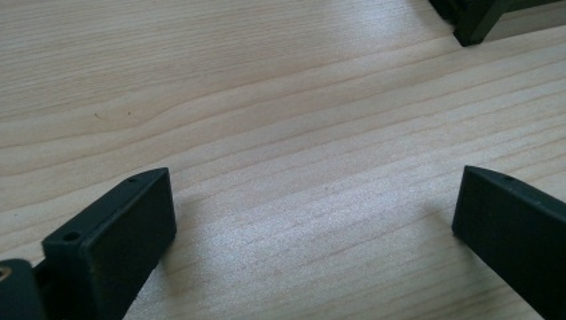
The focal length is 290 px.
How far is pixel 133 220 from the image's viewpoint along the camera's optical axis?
2.52 inches

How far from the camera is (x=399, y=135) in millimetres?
109

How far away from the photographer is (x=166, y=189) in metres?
0.077

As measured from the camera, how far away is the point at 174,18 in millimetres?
135

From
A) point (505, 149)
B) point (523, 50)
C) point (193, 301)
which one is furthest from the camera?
point (523, 50)

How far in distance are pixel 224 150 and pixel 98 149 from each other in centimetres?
4.4

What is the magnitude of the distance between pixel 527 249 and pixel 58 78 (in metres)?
0.162

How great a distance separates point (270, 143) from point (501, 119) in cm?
9.1

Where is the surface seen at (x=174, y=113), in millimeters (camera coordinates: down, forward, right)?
(-18, 110, -41)

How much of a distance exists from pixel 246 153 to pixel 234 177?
0.033 ft

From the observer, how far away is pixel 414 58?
12.7 centimetres

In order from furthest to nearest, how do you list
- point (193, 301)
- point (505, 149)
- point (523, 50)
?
point (523, 50), point (505, 149), point (193, 301)

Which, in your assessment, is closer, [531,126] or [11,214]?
[11,214]

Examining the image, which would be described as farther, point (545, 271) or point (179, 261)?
point (179, 261)

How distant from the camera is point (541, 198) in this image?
6.4cm

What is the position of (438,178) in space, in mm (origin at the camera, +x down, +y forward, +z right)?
(7, 101, 54)

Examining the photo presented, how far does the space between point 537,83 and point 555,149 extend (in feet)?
0.106

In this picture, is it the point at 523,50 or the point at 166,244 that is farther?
the point at 523,50

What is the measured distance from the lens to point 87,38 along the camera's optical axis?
0.415 feet

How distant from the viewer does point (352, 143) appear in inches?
4.19

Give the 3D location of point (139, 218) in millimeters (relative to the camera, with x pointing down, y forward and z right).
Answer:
(14, 67, -33)

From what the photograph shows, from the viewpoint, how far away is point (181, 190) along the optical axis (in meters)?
0.096

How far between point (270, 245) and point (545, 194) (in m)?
0.070
